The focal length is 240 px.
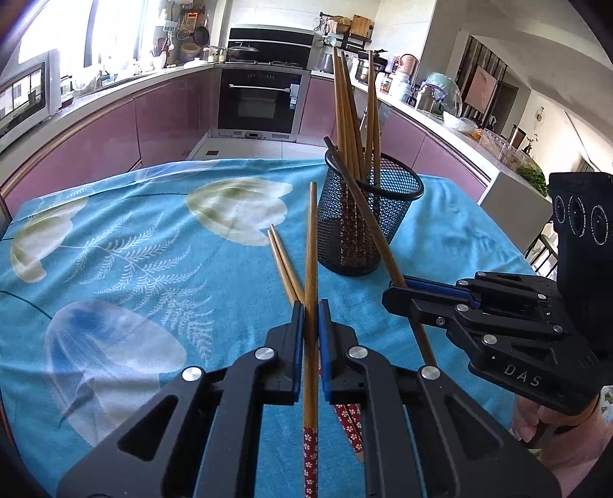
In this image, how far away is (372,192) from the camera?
6.25 inches

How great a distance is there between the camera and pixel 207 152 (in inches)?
72.91

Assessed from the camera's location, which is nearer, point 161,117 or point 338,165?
point 338,165

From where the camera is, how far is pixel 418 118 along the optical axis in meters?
0.85

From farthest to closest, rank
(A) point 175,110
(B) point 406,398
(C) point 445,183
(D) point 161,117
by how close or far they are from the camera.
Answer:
1. (A) point 175,110
2. (D) point 161,117
3. (C) point 445,183
4. (B) point 406,398

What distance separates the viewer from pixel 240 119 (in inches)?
80.36

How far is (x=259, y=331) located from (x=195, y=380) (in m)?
0.11

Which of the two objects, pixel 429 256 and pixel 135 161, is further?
pixel 135 161

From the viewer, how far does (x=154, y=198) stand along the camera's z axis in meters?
0.24

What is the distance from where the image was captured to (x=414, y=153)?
94.4 cm

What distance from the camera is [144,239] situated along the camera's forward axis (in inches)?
7.87

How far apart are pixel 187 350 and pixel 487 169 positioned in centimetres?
80.5

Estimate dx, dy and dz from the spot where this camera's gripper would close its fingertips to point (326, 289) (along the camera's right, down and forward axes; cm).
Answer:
(1.6, 0.3, 7.9)

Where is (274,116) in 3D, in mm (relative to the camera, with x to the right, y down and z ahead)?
(-345, -1298, 2065)

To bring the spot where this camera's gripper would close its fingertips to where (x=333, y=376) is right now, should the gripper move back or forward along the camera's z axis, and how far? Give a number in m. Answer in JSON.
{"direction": "back", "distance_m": 0.058}

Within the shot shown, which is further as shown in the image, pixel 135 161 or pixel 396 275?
pixel 135 161

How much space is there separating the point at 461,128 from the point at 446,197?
709mm

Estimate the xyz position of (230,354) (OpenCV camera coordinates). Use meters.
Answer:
(-0.057, 0.077, 0.151)

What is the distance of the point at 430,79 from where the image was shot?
1165 mm

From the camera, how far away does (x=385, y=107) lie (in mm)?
1229

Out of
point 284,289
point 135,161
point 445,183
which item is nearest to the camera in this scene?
point 284,289

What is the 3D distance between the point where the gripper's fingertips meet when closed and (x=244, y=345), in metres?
0.07

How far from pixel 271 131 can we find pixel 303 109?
402mm

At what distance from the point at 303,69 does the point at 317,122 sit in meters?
0.59

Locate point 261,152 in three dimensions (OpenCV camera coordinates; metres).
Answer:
(-0.431, -0.866, 2.010)

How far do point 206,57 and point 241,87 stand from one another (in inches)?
26.50

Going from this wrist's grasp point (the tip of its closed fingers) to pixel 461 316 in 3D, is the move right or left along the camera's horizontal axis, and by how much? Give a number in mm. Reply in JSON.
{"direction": "right", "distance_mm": 77}
